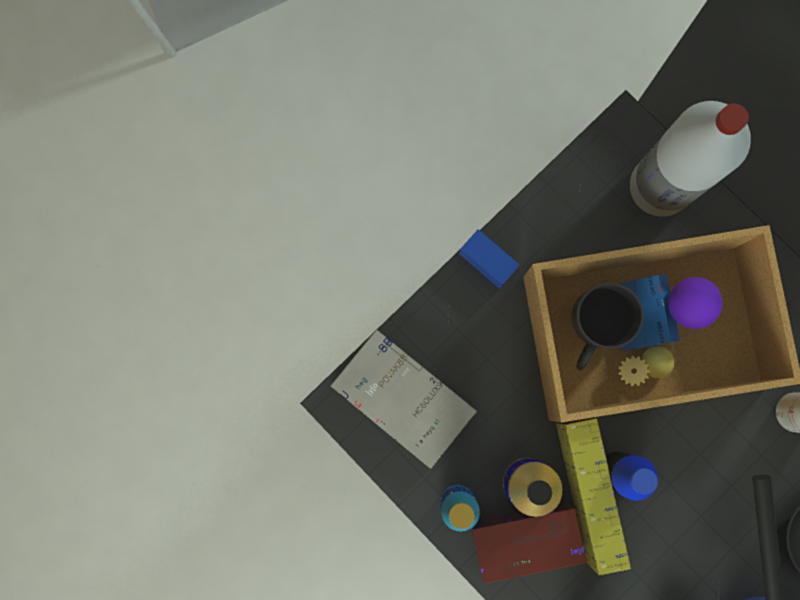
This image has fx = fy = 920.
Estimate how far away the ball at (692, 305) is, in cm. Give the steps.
Actual span ≈ 6.3 cm
Edges: (677, 321), (713, 285)
Span in pixels = sqrt((713 - 677)^2 + (321 - 285)^2) = 51 px
Depth = focal length * actual span / span in pixels = 920 * 6.3 / 51 = 113.6 cm
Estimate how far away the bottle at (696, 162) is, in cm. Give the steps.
Actual span ≈ 8.2 cm
Edges: (666, 132), (716, 182)
Span in pixels = sqrt((716 - 666)^2 + (182 - 132)^2) = 71 px
Depth = focal length * actual span / span in pixels = 920 * 8.2 / 71 = 106.3 cm
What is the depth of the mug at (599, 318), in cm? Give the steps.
Actual span ≈ 8.5 cm
Edges: (584, 292), (615, 347)
Span in pixels = sqrt((615 - 584)^2 + (347 - 292)^2) = 63 px
Depth = focal length * actual span / span in pixels = 920 * 8.5 / 63 = 124.1 cm
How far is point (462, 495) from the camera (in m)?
1.141
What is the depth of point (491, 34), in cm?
199.7
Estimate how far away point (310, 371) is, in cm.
192.9
